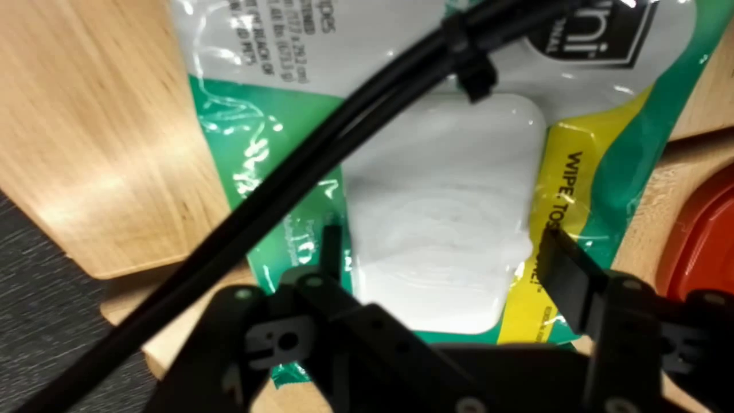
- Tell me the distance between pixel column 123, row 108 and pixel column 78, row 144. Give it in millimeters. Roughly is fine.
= 27
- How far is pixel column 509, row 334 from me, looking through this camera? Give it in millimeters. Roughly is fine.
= 197
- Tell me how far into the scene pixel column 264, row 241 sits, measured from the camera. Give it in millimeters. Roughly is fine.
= 157
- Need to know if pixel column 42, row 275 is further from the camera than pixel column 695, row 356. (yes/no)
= yes
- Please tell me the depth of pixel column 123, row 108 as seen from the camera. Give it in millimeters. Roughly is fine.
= 160
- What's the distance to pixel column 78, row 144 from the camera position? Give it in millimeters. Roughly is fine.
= 168
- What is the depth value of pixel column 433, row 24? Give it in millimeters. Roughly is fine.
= 107
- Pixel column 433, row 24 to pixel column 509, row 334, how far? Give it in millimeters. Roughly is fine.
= 147
